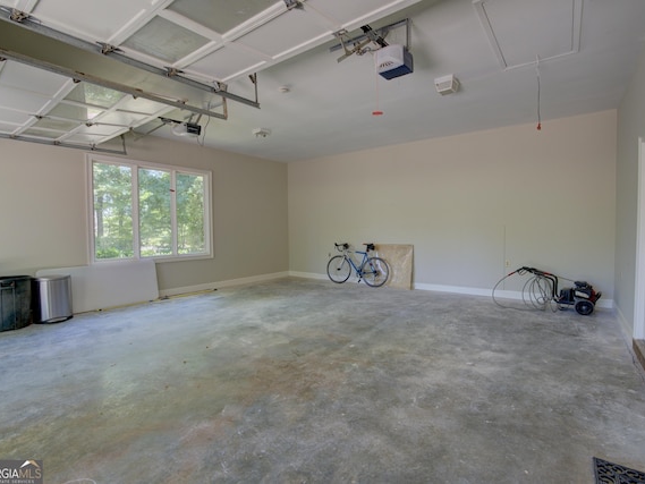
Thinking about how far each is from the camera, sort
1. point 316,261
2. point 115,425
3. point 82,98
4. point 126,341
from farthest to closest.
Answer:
point 316,261, point 126,341, point 82,98, point 115,425

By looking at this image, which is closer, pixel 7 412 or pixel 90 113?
pixel 7 412

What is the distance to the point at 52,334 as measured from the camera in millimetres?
4042

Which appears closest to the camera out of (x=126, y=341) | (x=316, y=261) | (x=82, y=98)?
(x=82, y=98)

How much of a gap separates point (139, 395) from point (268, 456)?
4.33ft

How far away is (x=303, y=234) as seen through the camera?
8279mm

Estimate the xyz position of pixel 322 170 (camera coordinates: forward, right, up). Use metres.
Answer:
(7.88, 0.01, 1.73)

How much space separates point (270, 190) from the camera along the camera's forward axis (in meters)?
8.02

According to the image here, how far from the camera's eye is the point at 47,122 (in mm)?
3879

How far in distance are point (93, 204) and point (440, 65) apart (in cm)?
534

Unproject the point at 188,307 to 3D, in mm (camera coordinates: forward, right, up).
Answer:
(5257, -2118, -1046)

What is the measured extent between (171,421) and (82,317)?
140 inches

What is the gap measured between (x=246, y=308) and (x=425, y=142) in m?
4.52

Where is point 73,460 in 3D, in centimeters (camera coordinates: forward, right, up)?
(183, -136, -120)

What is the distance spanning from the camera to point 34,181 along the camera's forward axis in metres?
4.73

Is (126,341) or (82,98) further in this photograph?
(126,341)

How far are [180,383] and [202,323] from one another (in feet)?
5.61

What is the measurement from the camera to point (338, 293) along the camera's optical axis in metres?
6.26

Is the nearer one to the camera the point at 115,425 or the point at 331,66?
the point at 115,425

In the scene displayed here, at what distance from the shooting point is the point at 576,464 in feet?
5.48

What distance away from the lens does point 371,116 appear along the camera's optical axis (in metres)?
4.88

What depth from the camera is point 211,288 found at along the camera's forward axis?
677cm

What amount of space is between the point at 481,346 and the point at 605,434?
1.46 metres
